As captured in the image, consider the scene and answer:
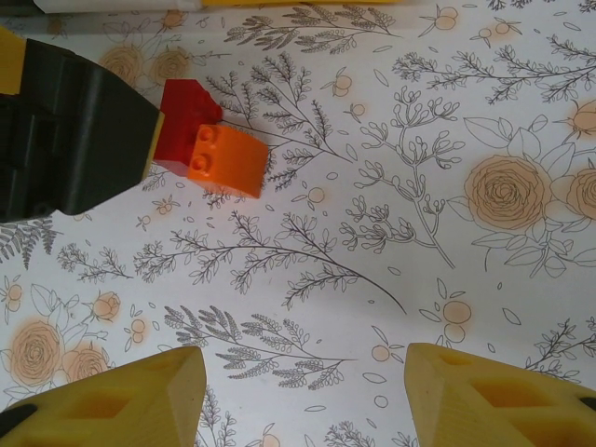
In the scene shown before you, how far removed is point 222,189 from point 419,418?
0.496 ft

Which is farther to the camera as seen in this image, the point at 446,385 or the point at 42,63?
the point at 42,63

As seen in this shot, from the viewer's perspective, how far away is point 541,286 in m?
0.17

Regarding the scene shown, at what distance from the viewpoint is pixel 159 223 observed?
0.735ft

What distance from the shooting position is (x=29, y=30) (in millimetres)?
283

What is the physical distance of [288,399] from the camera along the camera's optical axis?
0.615ft

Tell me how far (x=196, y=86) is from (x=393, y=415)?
0.20 m

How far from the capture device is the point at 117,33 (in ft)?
0.86

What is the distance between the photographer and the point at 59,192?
0.14m

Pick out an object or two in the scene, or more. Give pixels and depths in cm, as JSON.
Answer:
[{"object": "red lego", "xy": [191, 116], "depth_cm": 19.1}]

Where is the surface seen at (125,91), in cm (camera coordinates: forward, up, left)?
(14.2, 5.2, 6.9)

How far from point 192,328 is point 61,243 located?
0.11m

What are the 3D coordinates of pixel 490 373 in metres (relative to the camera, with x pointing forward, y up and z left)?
(0.072, -0.030, -0.038)

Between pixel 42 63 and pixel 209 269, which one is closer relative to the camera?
pixel 42 63

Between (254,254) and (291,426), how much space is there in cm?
9.2

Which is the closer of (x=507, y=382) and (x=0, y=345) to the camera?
(x=507, y=382)

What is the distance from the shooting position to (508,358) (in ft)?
0.55

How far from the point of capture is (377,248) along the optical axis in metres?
0.19
